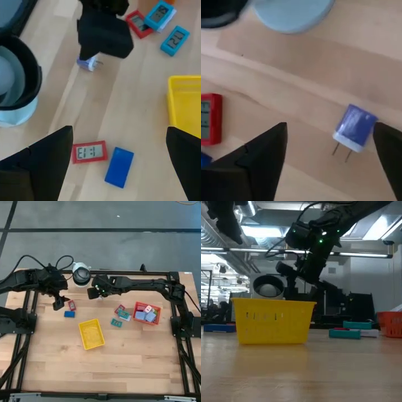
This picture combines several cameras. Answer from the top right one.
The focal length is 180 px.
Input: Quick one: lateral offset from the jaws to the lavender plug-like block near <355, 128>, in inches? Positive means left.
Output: -0.9
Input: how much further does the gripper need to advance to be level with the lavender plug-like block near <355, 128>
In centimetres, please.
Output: 4.1
